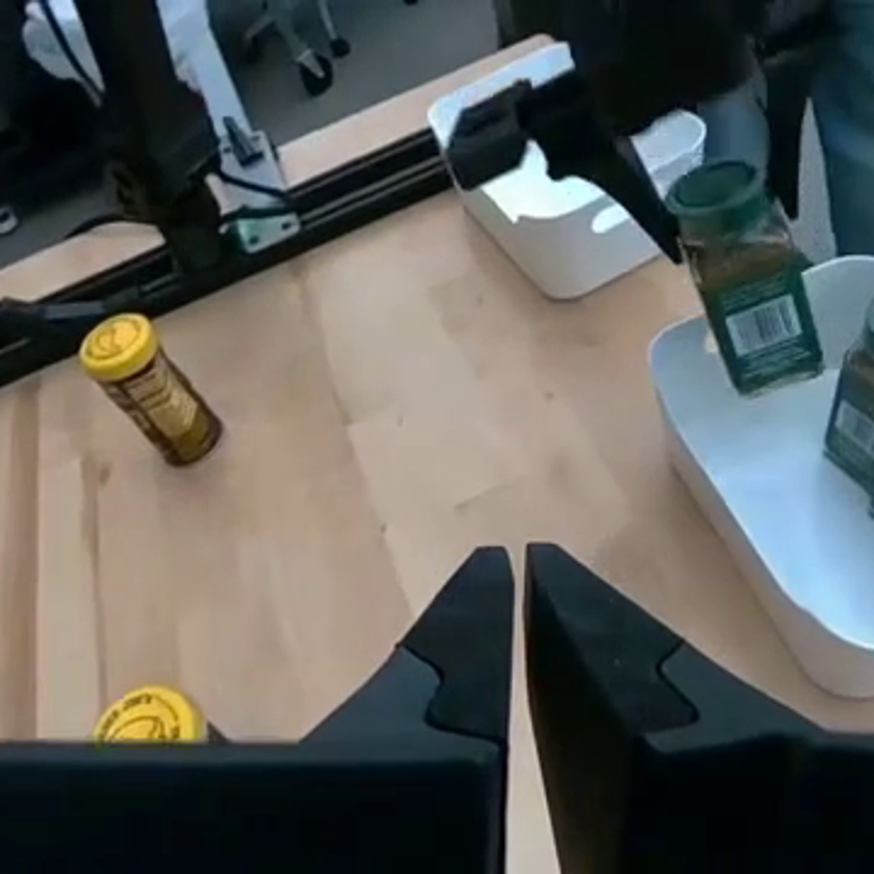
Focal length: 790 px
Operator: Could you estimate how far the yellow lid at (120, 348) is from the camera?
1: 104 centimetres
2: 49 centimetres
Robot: 2
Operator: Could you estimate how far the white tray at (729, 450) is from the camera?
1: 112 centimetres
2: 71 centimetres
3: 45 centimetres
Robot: 3
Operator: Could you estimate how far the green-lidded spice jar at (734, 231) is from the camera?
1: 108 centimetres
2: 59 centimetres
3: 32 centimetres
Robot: 3
